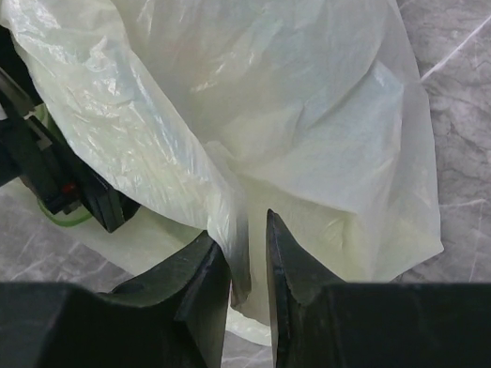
Input: How far ahead of the fingertips is the plastic bag at <283, 93>, measured along the gripper's pointing direction? Use a full sentence.
Output: The remaining forward travel before the fingers are even with the plastic bag at <283, 93> is 11.0cm.
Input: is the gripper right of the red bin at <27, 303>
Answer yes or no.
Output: I can't answer that: there isn't a red bin in the photo.
